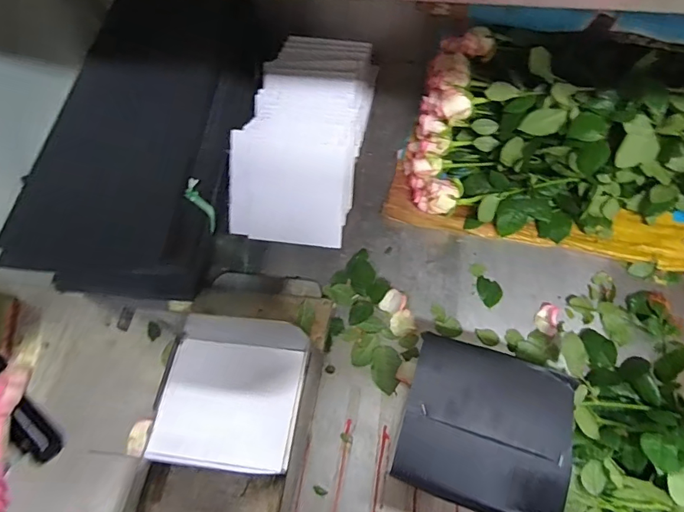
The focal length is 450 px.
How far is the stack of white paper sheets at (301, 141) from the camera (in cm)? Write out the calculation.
Endpoints: (319, 38), (277, 243)
Actual size ≈ 36.5 cm
Size in pixels = √((319 - 277)² + (243 - 38)²) = 209 px
Depth = focal length · actual size / size in pixels = 450 · 36.5 / 209 = 78.6 cm
